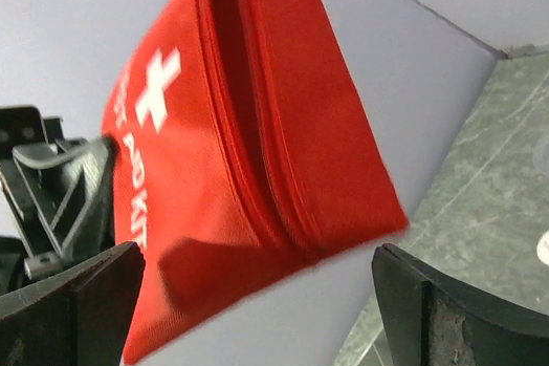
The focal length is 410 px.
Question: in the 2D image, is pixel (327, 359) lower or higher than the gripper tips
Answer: lower

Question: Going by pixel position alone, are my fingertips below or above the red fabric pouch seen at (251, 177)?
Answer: below

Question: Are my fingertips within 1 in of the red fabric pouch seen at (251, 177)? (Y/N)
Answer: N

